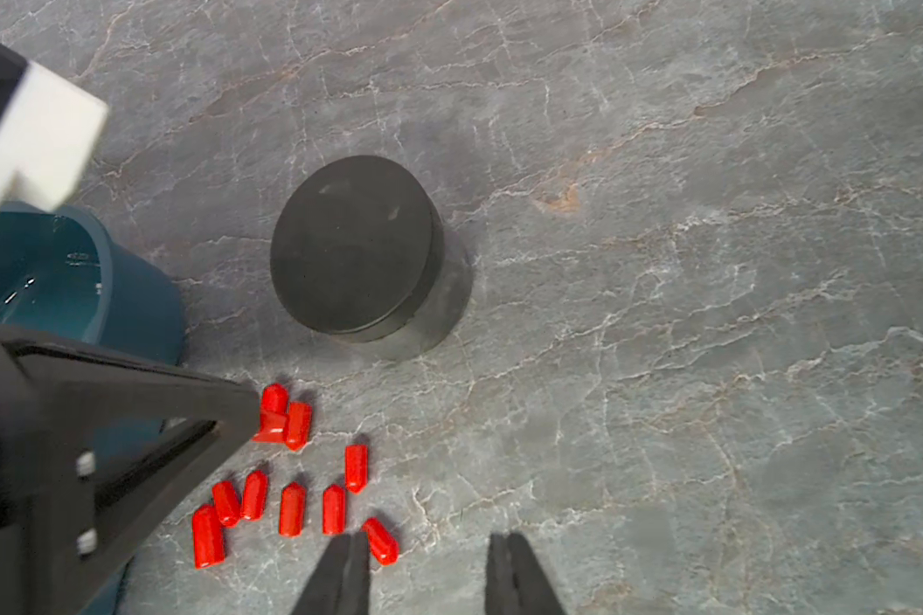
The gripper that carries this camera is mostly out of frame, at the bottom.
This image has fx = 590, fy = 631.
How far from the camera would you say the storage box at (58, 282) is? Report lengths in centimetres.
32.8 cm

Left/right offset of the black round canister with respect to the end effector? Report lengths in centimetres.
2.5 cm left

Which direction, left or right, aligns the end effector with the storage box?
left

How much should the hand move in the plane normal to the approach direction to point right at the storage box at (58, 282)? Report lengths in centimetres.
20.5 cm left, 8.0 cm down

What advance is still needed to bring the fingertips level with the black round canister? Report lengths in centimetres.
13.6 cm

